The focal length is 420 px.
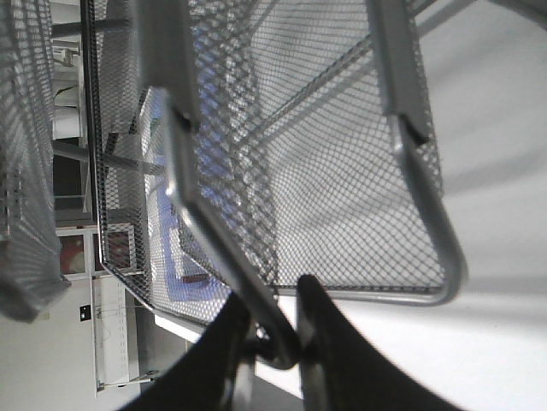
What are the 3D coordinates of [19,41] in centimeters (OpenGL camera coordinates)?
(-9.3, 5.7, -15.8)

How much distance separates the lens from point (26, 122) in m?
0.143

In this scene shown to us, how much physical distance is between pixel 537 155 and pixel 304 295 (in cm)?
10.7

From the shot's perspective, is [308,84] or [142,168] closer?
[308,84]

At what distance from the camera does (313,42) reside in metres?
0.255

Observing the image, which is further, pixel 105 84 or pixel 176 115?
pixel 105 84

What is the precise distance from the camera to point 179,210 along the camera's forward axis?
0.082 meters

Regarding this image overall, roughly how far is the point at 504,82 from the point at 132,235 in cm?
26.1

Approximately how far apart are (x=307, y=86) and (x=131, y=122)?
0.500ft

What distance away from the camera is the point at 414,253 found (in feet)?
0.670

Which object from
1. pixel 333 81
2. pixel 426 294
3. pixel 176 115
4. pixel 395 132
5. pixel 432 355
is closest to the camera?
pixel 176 115

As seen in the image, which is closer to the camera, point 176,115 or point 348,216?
point 176,115

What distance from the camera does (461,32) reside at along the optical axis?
177 mm

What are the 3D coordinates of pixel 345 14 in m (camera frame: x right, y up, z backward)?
(0.040, 0.098, -0.228)

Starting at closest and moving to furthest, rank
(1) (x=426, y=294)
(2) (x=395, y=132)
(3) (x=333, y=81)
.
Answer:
(2) (x=395, y=132), (1) (x=426, y=294), (3) (x=333, y=81)

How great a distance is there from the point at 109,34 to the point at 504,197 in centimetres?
31.1

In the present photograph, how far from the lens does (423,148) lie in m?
0.118

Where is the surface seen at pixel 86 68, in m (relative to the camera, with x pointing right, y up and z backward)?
(-0.146, 0.101, -0.336)

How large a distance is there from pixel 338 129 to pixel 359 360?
0.598 feet

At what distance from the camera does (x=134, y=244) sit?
0.320 metres

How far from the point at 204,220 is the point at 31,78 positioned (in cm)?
12.2

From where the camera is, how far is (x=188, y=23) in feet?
0.293

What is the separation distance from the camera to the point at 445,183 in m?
0.187
